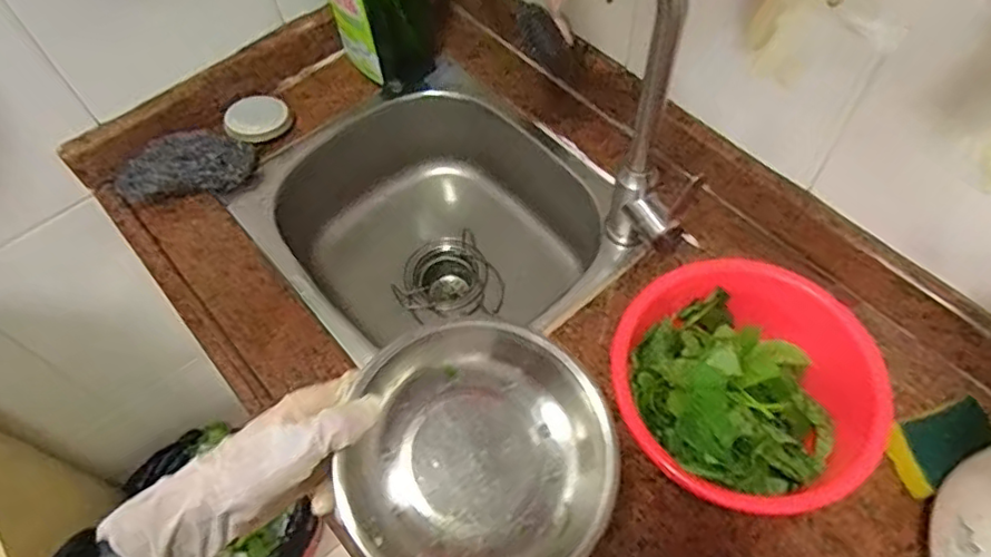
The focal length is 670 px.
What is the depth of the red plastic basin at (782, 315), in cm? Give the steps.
Edge pixels: (612, 387), (891, 387)
True span ≈ 24.1 cm
Span in pixels = 891 - 612 = 279 px
Depth = focal length * true span / span in pixels = 670 * 24.1 / 279 = 57.9 cm
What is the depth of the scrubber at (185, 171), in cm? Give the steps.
Edge pixels: (114, 176), (258, 157)
True span ≈ 17.3 cm
Span in pixels = sqrt((258 - 114)^2 + (176 - 157)^2) = 145 px
Depth = focal length * true span / span in pixels = 670 * 17.3 / 145 = 79.9 cm
